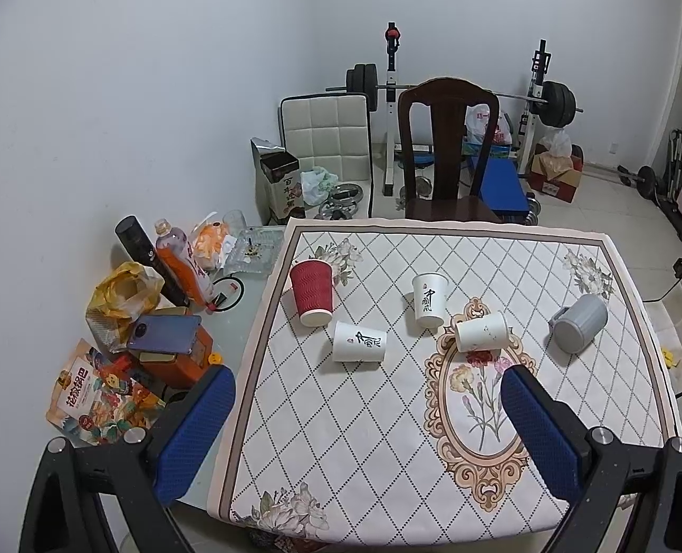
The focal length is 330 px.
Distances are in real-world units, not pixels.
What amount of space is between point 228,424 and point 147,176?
0.544 metres

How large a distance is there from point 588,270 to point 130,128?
1.088 meters

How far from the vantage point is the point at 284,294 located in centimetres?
67.9

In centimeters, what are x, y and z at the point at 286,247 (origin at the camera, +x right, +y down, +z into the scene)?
(-13.1, -6.8, 77.0)

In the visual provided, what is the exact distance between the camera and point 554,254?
0.665m

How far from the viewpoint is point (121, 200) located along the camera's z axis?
537mm

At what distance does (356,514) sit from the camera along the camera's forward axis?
0.386 meters

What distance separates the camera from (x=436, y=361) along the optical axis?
1.771 ft

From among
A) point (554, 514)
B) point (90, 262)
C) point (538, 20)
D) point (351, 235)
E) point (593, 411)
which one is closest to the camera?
point (554, 514)

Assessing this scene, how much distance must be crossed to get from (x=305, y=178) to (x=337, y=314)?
84.4 cm

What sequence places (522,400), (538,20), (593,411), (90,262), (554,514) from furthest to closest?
(538,20), (90,262), (593,411), (554,514), (522,400)

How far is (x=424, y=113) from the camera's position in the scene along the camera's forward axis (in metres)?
2.126

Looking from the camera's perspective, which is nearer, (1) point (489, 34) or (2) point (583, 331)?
(2) point (583, 331)

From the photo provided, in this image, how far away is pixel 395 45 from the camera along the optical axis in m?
1.559

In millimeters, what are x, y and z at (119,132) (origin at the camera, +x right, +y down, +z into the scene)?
(-454, -284, 494)

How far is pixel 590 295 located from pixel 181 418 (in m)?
0.668

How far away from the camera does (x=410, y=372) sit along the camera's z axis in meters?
0.535

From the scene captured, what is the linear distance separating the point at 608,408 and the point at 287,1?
6.322 feet

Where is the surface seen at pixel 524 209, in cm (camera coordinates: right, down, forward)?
(98.6, -36.1, 152.3)

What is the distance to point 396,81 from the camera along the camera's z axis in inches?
69.75

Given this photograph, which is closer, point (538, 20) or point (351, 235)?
point (351, 235)

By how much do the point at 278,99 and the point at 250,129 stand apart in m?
0.327

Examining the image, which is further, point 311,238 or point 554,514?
point 311,238
